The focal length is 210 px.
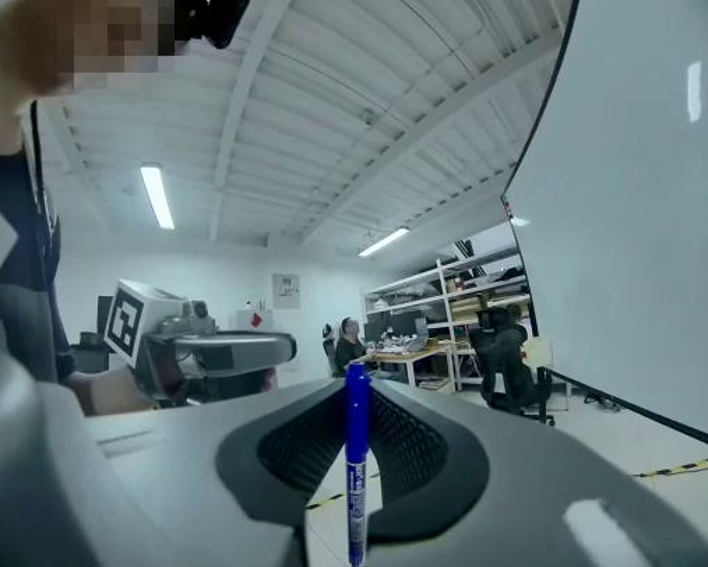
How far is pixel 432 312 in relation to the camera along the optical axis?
4920 millimetres

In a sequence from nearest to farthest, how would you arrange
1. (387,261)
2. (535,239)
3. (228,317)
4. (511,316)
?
(535,239) → (511,316) → (228,317) → (387,261)

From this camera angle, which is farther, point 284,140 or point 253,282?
point 253,282

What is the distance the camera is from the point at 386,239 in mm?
3123

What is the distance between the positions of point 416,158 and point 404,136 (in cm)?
40.4

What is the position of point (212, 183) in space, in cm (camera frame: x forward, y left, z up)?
(201.7, 160.6, 111.9)

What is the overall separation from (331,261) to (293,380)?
215.4 cm

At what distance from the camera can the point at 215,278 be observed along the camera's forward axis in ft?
9.31

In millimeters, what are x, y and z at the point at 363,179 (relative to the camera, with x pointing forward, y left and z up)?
(2193, -104, 1152)

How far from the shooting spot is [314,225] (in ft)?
10.32

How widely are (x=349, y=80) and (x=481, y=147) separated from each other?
1.57 metres

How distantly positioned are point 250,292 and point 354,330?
5.681 feet

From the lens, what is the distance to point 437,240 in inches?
140.00

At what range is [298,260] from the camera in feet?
11.52

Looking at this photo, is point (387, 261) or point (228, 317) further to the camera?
point (387, 261)

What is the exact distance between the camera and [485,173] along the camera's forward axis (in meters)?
2.29

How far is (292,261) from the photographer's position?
3454mm
